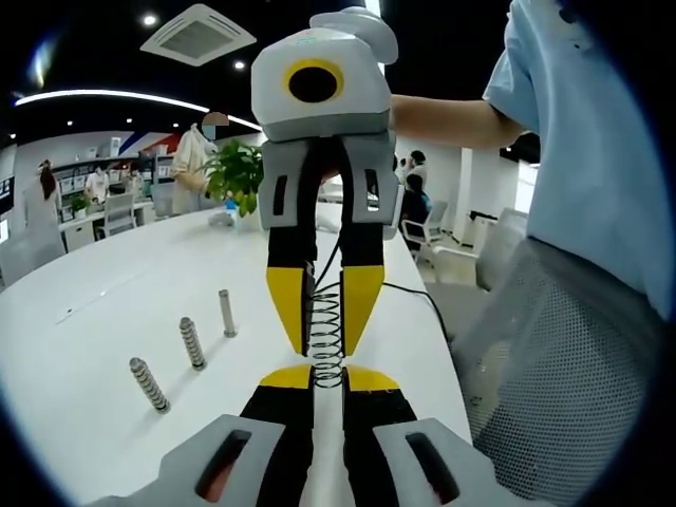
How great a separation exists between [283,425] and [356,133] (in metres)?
0.146

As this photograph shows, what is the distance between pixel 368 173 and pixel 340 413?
18.1 cm

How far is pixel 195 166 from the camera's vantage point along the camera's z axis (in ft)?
3.603

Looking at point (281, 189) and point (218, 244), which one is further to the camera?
point (218, 244)

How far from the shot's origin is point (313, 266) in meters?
0.123

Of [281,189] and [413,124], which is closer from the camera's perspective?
[281,189]

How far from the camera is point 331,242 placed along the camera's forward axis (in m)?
0.663

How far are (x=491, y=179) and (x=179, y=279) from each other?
15.851 ft

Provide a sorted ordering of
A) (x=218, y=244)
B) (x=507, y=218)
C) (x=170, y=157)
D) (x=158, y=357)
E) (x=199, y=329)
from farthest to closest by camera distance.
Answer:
(x=170, y=157), (x=507, y=218), (x=218, y=244), (x=199, y=329), (x=158, y=357)

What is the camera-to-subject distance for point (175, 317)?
9.75 inches

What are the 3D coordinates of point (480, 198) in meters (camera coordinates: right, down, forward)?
(2.861, -1.247, 3.515)

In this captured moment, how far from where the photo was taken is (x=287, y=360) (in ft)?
0.696

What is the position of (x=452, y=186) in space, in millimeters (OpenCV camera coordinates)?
(2761, -1745, 4390)

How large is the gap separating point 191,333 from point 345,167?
185 mm

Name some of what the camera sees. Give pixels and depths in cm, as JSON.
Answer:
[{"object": "bare pin", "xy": [227, 314], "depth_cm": 22.7}]

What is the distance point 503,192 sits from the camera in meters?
3.359

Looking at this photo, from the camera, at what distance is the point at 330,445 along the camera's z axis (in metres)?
0.126

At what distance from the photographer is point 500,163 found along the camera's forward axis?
125.47 inches
